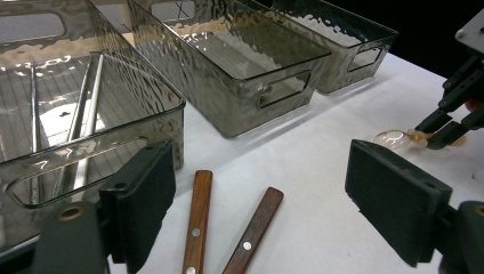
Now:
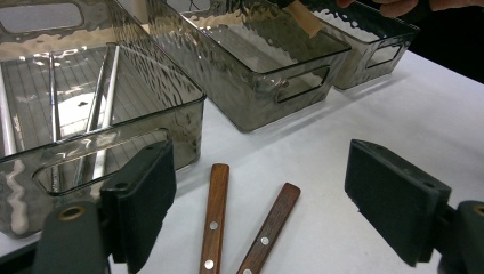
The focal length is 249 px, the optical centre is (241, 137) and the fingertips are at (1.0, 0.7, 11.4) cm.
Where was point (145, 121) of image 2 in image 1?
[127, 129]
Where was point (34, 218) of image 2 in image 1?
[12, 232]
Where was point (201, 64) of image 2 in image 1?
[184, 71]
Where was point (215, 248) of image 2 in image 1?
[197, 255]
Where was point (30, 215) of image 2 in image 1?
[7, 228]
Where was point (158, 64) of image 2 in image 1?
[139, 72]
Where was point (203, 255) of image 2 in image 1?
[185, 262]
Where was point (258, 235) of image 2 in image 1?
[240, 241]
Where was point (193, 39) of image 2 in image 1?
[175, 47]
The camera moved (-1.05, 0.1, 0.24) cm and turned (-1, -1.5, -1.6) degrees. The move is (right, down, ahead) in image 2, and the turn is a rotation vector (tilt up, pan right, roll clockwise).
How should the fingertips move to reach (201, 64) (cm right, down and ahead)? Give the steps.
Match in image 1: (184, 71)
Lens distortion: small
With the camera's turn undone = (184, 71) rotated by (1, 1.5, 1.6) degrees = (192, 65)
Parallax in x = 192 - 201 = -9 px, too small to triangulate
Depth ≈ 29.0 cm
Right of the camera = (x - centre x) × depth / focal length = (201 - 241) × 29.0 / 249 = -4.7 cm
Down from the camera = (y - centre y) × depth / focal length = (64 - 137) × 29.0 / 249 = -8.5 cm
Offset = (right, down, depth) - fingertips = (-4.7, -8.5, 29.0) - (1.0, 0.7, 11.4) = (-5.7, -9.2, 17.6) cm
Between the fingers? no
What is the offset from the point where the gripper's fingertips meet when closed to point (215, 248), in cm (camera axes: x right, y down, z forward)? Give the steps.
Match in image 1: (197, 255)
Lens distortion: small
With the camera's turn undone = (197, 255) rotated by (1, 1.5, 1.6) degrees = (201, 248)
Parallax in x = 201 - 215 = -14 px
Pixels from centre = 201 - 241 = -40 px
Depth = (focal length × move right - pixels from centre × move ahead) / parallax = (249 × (-1.05) - (-40) × 0.24) / (-14) = (-261.45 - (-9.6)) / (-14) = -251.85 / (-14) = 18.0 cm
Right of the camera = (x - centre x) × depth / focal length = (215 - 241) × 18.0 / 249 = -1.9 cm
Down from the camera = (y - centre y) × depth / focal length = (248 - 137) × 18.0 / 249 = 8.0 cm
Offset = (right, down, depth) - fingertips = (-1.9, 8.0, 18.0) - (1.0, 0.7, 11.4) = (-2.9, 7.3, 6.6) cm
Between the fingers? no
